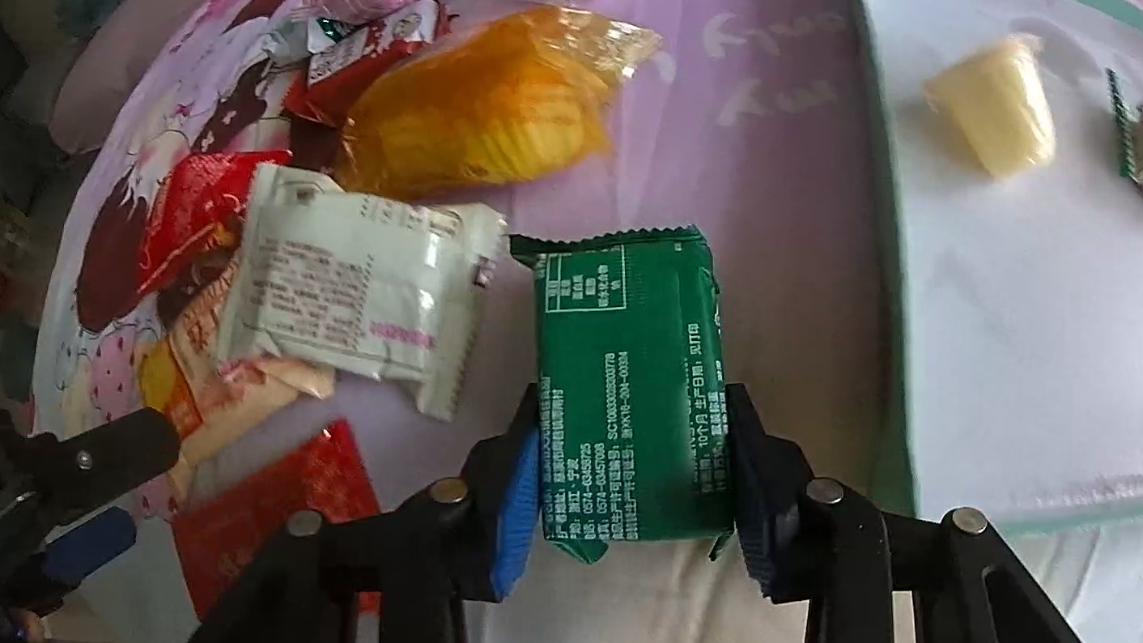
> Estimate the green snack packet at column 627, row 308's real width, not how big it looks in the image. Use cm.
3.9 cm.
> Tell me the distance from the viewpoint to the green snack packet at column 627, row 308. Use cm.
11.0 cm.
